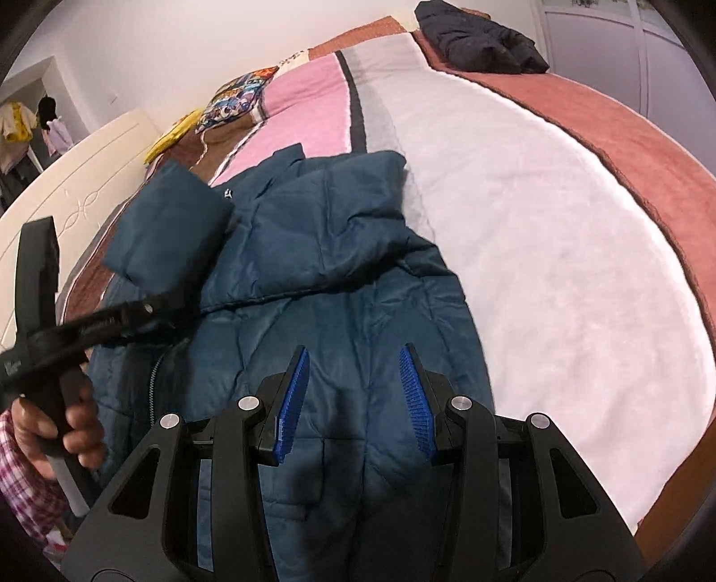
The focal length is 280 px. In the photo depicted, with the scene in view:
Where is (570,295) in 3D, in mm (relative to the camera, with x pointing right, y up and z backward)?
(155, -6, -155)

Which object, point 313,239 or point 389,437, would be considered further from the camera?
point 313,239

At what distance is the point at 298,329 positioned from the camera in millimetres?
206

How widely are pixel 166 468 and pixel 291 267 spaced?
19.3 centimetres

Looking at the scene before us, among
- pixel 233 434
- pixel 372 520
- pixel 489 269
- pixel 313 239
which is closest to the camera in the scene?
pixel 233 434

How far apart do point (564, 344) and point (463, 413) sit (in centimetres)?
12.6

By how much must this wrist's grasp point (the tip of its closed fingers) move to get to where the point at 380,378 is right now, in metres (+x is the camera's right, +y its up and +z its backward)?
(0.014, -0.023, -0.041)

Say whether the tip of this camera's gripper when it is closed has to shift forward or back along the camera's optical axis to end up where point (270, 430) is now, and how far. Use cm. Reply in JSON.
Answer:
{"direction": "back", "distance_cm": 6.0}

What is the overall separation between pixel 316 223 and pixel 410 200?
0.097 m

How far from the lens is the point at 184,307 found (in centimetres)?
23.0

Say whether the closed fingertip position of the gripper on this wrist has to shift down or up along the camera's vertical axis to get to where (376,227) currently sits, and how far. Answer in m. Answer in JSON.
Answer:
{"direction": "up", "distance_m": 0.085}

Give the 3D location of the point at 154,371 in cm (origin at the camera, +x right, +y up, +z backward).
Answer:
(-19.4, -8.2, -20.0)

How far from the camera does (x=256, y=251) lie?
25.7 centimetres

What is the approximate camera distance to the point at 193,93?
1106 millimetres

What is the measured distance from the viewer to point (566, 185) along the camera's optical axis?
0.220 m

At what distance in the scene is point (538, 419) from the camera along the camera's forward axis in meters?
0.064

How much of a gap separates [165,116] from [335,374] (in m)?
1.937

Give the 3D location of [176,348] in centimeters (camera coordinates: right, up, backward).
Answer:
(-17.9, -6.2, -22.5)

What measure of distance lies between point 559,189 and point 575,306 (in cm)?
14.8

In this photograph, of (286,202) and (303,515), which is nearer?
(303,515)

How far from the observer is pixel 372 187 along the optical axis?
0.851 ft

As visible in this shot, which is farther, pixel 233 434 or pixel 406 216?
pixel 406 216

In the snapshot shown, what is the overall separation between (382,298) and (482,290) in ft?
0.244

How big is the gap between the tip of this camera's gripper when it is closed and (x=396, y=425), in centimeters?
5.6

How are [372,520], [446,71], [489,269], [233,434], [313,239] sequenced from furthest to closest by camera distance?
[446,71], [313,239], [489,269], [372,520], [233,434]

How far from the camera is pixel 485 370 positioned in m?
0.147

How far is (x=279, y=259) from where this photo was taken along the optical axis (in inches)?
9.31
